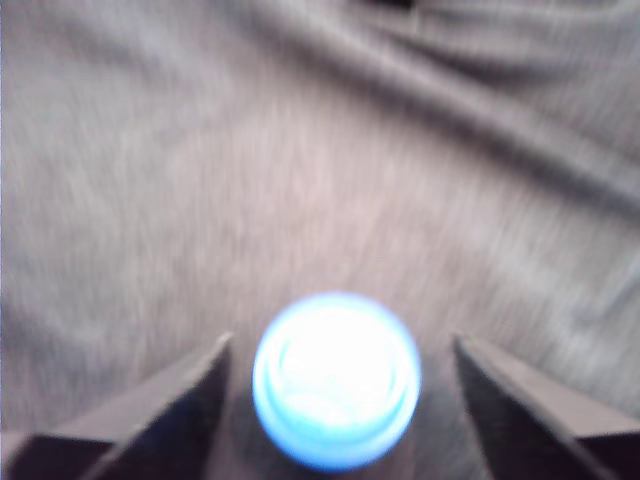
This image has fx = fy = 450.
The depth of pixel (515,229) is 168mm.
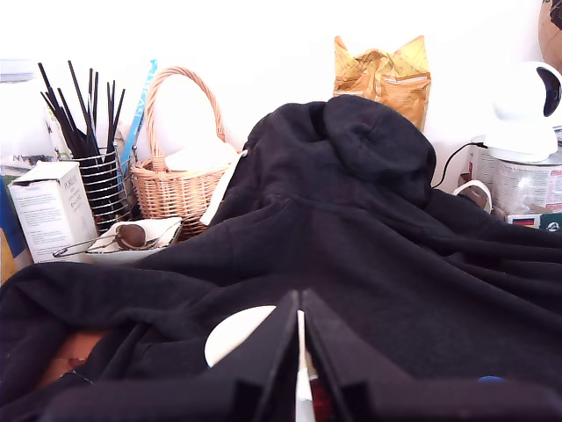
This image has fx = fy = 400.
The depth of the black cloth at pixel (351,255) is 480mm.
